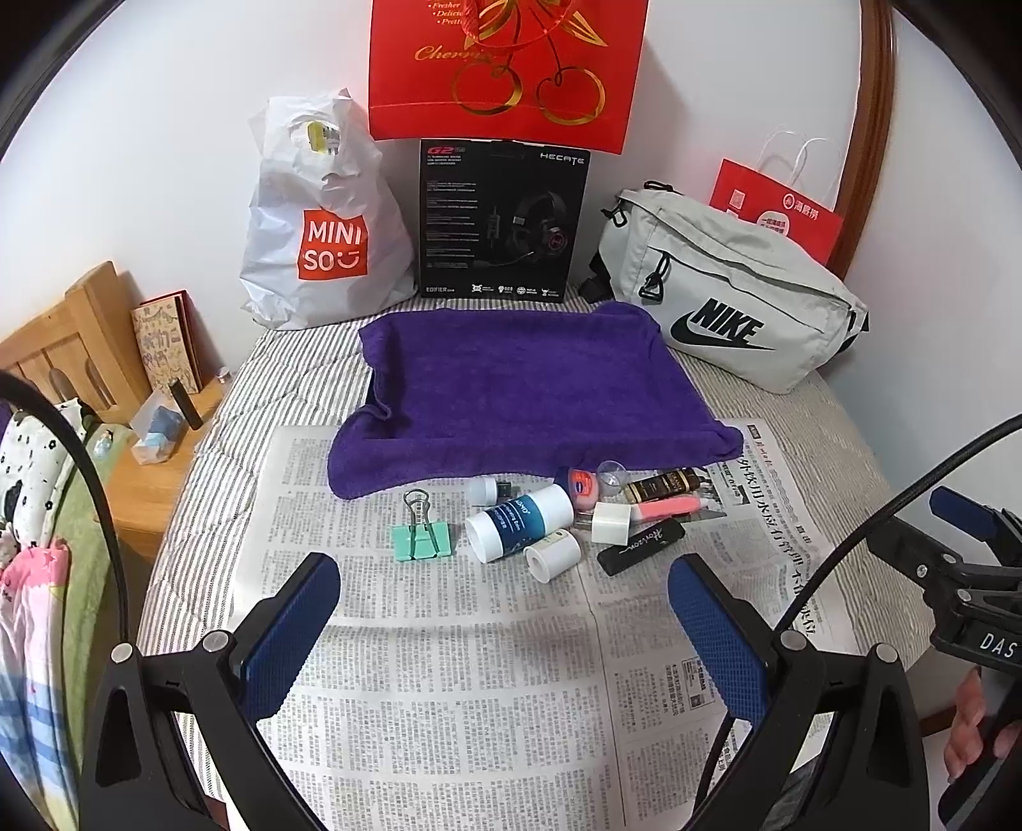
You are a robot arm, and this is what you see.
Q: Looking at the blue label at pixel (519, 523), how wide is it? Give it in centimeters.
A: I'd estimate 3.4 centimeters.
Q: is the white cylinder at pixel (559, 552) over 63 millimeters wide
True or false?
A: false
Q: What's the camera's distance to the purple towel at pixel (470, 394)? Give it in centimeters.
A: Estimated at 39.8 centimeters.
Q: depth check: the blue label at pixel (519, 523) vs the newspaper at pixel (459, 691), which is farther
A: The farther one is the blue label.
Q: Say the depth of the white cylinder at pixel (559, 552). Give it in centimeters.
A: The camera is 26.6 centimeters from the white cylinder at pixel (559, 552).
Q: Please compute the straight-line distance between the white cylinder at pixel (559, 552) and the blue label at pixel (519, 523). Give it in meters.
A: It comes to 0.035 meters.
